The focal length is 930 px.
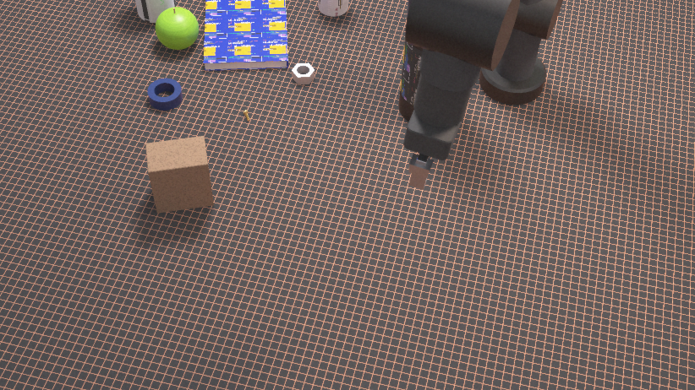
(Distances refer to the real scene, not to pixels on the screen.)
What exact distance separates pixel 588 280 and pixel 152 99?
2.341 ft

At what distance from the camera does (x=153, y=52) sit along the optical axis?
1542mm

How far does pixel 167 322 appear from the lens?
48.15 inches

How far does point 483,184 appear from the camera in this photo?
4.532 ft

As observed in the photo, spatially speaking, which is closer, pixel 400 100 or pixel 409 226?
pixel 409 226

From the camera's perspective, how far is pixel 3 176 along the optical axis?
4.497ft

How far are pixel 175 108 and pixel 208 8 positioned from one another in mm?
223

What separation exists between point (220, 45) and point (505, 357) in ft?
2.304

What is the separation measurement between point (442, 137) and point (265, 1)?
74.1cm

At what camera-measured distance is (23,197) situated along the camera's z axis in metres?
1.346

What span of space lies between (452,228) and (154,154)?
434mm

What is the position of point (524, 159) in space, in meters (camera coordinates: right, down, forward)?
(0.271, -0.054, 1.413)

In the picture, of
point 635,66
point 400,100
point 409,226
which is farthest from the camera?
point 635,66

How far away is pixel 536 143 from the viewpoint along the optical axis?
1435 mm

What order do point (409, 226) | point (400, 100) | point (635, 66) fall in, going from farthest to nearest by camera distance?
point (635, 66)
point (400, 100)
point (409, 226)

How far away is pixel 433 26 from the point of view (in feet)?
2.817

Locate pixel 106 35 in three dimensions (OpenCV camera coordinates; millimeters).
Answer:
(-407, -270, 1566)

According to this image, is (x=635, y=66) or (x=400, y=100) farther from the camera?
(x=635, y=66)

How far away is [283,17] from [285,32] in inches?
1.52

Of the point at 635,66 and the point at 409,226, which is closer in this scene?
the point at 409,226

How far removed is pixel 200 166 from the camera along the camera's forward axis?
127.3 cm

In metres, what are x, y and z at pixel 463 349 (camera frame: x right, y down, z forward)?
(0.152, 0.202, 1.207)

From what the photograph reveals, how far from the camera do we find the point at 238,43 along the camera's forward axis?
1.535 meters
